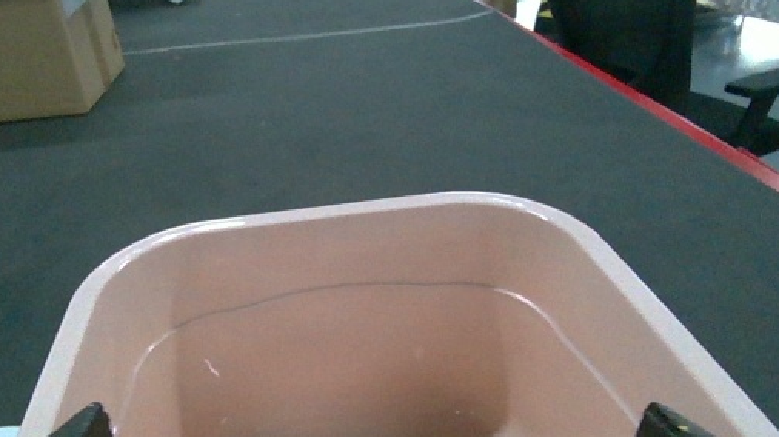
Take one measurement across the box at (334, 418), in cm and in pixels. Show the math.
Physical size ≈ 23.7 cm
Opposite edges: (23, 420), (764, 417)
Size in the image = √((764 - 23)² + (420 - 417)²) = 741 px
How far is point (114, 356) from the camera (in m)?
0.274
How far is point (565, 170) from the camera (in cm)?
67.1
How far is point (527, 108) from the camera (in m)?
0.821
